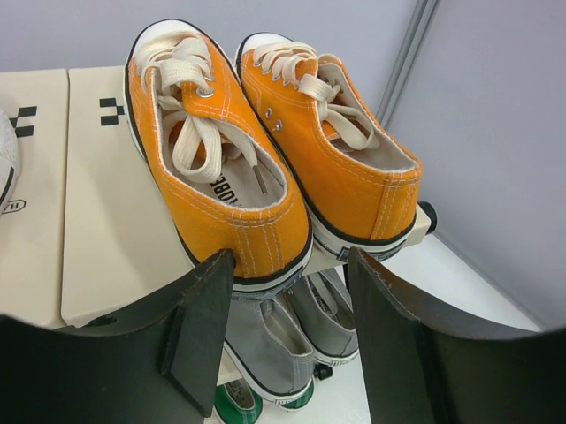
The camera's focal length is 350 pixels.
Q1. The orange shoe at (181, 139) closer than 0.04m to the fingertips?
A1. no

